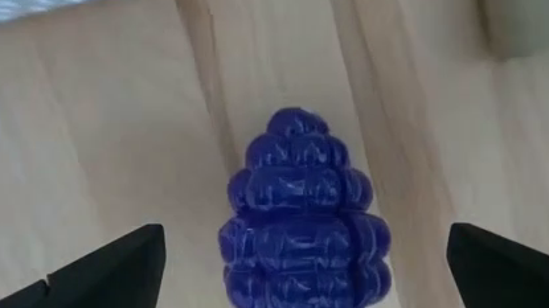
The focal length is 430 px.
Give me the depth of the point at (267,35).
14.0 cm

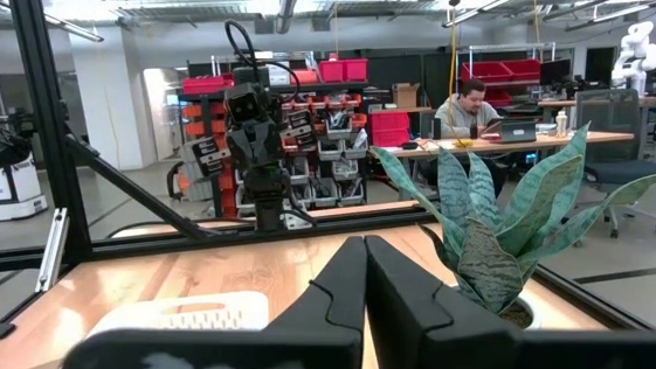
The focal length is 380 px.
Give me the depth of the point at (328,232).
73.0 cm

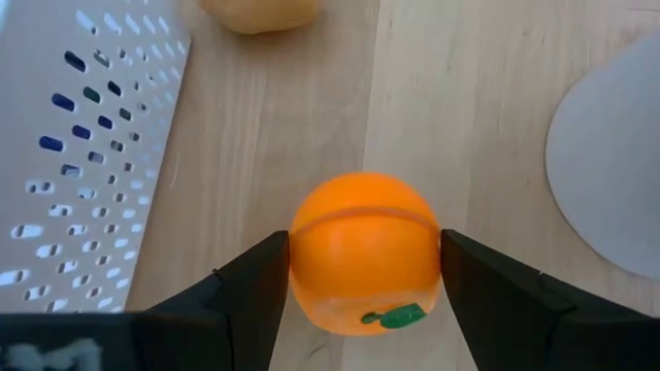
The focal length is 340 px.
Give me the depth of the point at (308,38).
15.2 cm

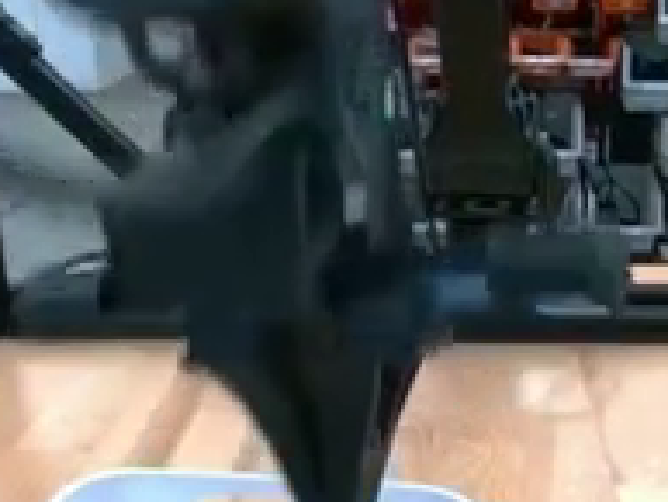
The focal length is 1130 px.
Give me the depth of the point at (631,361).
69.4 cm

